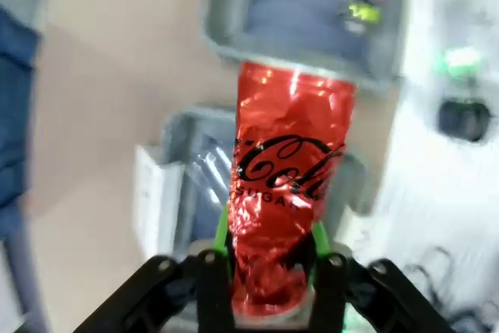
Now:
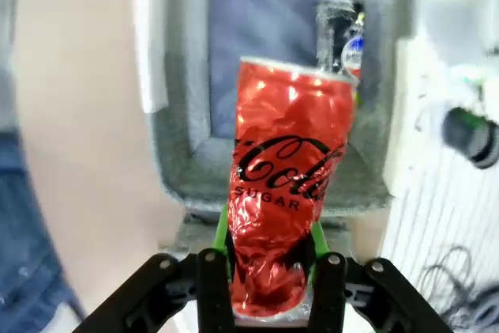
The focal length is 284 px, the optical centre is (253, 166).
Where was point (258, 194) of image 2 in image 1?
moved
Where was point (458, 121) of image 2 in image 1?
[450, 110]
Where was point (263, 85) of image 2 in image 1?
moved
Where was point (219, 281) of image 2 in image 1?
on the gripper
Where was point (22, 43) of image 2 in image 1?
out of view
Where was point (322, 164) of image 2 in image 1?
on the gripper
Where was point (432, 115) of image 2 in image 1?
[428, 105]
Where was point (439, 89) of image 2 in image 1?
[436, 80]
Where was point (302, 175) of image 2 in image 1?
moved
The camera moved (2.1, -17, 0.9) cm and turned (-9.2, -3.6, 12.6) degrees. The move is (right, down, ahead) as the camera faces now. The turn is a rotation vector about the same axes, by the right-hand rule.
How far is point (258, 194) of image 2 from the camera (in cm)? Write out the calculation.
Same point in image 1: it moved, so can't triangulate
Depth: about 11.5 cm
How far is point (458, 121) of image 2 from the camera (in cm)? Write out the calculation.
Same point in image 1: (450, 110)
Lens distortion: too large to triangulate
Depth: about 35.4 cm
